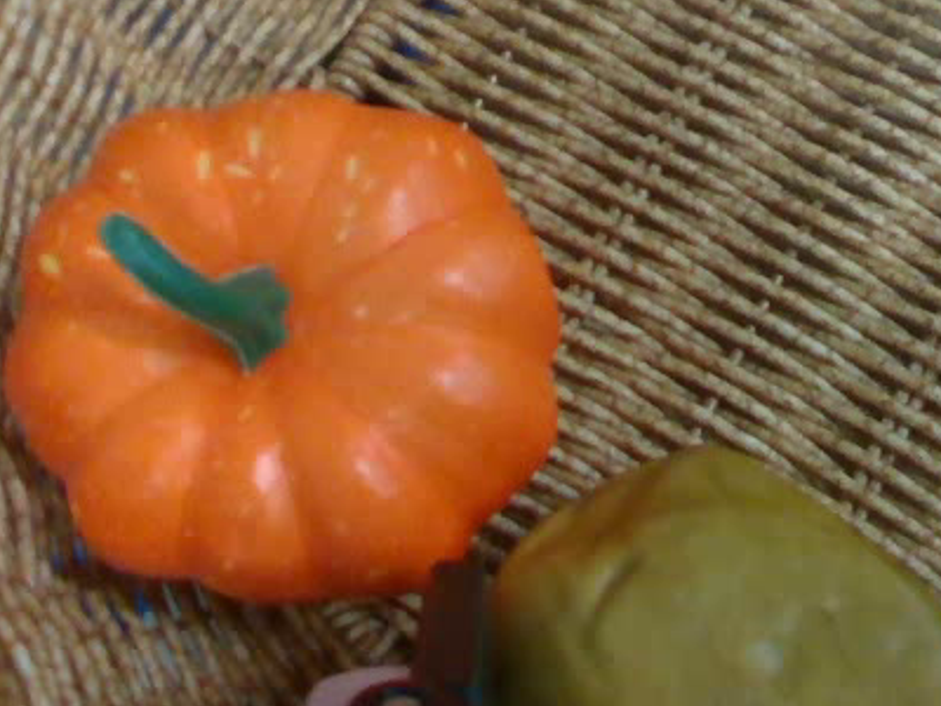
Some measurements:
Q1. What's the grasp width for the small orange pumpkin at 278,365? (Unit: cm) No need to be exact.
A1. Maybe 8 cm.

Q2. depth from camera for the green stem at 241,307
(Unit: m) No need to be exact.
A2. Its depth is about 0.19 m.

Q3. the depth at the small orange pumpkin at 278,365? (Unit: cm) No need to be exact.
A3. About 20 cm.

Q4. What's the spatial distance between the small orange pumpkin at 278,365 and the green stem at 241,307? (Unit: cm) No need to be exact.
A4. 1 cm or so.

